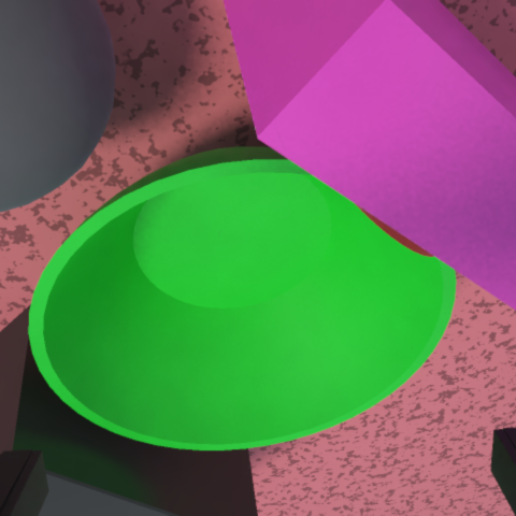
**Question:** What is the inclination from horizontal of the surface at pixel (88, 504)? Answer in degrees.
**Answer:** 0

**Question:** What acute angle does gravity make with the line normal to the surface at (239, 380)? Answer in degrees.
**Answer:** 59

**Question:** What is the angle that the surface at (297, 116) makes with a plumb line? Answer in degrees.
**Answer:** 90

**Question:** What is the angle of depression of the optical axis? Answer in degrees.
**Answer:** 46

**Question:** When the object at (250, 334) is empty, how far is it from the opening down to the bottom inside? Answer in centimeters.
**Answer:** 4.4

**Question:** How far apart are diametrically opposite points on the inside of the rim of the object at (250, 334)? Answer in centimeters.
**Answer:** 12.1

